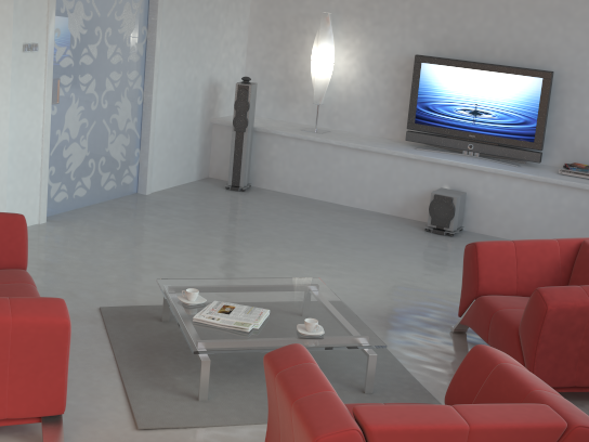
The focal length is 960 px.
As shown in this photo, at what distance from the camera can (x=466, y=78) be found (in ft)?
30.5

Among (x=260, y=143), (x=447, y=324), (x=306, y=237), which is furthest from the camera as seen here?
(x=260, y=143)

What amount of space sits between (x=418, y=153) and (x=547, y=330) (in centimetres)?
421

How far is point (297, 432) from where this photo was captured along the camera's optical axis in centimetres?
367

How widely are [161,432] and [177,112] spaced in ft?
17.4

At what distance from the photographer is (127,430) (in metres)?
4.79

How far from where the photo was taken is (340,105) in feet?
33.6

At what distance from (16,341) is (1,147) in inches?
127

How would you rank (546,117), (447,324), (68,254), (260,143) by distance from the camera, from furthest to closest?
(260,143) > (546,117) > (68,254) > (447,324)

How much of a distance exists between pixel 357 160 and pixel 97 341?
4413 mm

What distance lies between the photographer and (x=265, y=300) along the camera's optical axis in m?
5.92

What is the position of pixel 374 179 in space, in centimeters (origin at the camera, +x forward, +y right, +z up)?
(956, 79, 42)

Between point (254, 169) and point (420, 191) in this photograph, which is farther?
point (254, 169)

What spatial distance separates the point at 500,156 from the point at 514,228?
2.46ft

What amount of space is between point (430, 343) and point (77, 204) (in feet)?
12.5

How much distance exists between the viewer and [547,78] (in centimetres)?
895

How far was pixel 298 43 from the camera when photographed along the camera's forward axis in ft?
33.9

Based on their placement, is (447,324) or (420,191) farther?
(420,191)

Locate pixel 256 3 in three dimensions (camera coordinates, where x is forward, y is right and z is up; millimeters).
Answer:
(10470, -424, 2399)

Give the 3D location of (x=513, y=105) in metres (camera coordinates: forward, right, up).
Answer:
(9.15, 2.09, 1.10)

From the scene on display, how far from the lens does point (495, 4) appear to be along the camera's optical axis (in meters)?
9.28

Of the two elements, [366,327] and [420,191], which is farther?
[420,191]

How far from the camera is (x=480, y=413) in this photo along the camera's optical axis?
3635 mm
